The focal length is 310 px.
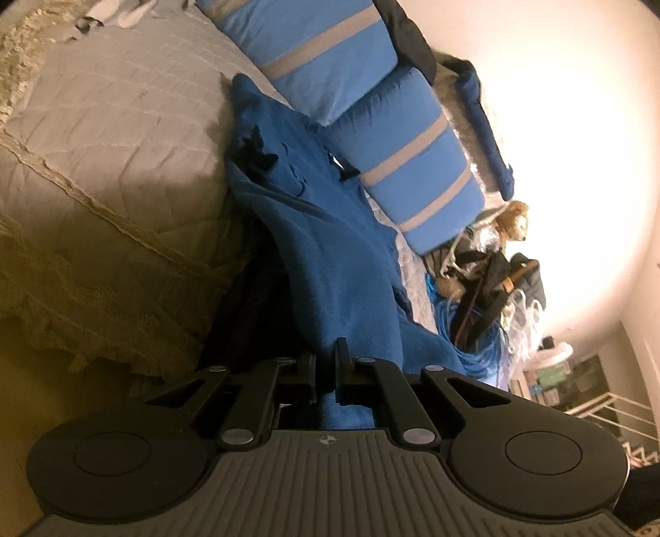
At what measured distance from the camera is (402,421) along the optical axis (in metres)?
0.064

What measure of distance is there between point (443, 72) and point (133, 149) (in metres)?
0.826

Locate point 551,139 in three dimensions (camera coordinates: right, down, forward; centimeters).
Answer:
(93.8, -56.4, 92.6)

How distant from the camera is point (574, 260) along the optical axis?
150.3 cm

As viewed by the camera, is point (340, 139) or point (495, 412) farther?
point (340, 139)

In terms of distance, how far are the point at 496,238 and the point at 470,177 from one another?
0.302 meters

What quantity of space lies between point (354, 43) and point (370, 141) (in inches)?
9.62

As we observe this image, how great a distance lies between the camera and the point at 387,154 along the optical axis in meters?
0.707

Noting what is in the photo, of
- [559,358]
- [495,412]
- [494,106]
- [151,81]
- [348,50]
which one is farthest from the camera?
[559,358]

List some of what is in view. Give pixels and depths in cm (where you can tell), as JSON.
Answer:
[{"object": "blue sweater", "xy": [330, 256]}, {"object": "quilt", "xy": [123, 123], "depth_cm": 20.4}, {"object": "striped blue pillows", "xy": [412, 165], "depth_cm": 73.8}, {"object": "stuffed toy", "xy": [512, 215], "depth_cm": 110.1}]

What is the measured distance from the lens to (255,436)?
0.058 meters

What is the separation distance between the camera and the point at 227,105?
14.91 inches

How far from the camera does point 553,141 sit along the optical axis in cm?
93.2

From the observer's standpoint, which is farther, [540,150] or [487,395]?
[540,150]

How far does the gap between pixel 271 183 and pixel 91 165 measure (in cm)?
18.2

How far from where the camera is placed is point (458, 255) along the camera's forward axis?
0.961 m

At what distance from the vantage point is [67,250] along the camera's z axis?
0.507 feet

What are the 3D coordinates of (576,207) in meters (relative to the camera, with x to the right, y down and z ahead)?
(1.318, -0.354, 1.186)
